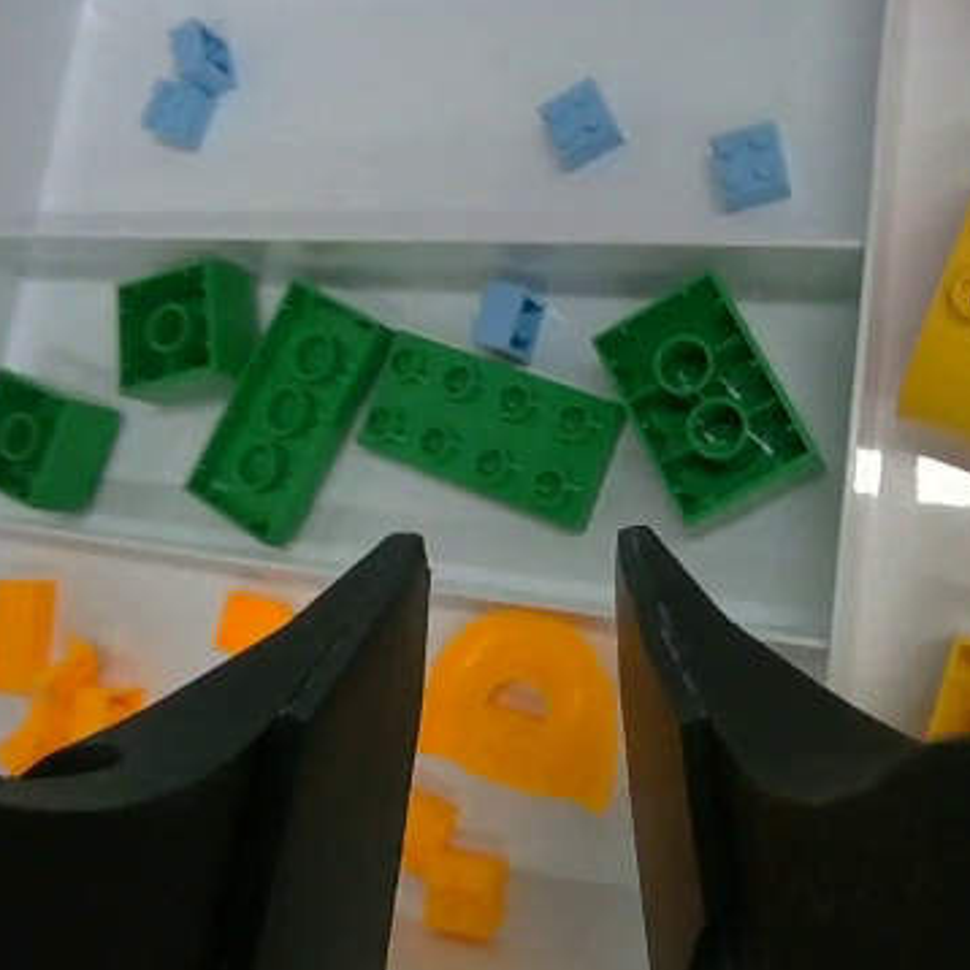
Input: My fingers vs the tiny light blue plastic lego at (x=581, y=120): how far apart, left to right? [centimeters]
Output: right 1.2 cm
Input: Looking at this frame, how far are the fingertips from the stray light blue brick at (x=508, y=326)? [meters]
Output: ~0.117 m
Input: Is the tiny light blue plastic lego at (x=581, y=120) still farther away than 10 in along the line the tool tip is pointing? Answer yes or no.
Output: no
